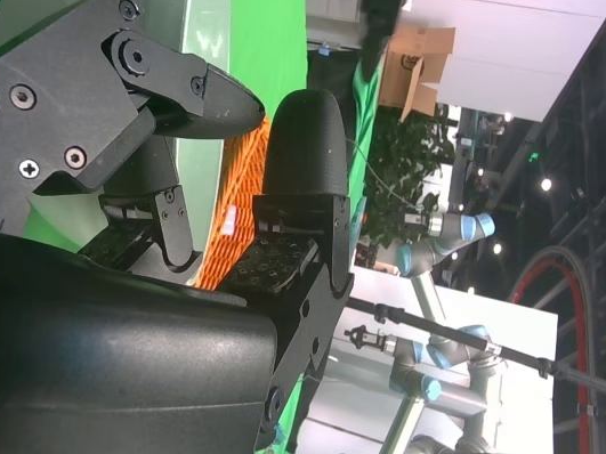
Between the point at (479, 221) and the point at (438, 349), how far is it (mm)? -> 618mm
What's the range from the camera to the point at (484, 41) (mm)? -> 2475mm
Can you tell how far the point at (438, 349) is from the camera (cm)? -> 175.9cm
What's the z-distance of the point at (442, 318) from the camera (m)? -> 1.759m
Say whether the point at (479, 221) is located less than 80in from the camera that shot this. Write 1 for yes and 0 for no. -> 1
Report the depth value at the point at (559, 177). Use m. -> 5.022m
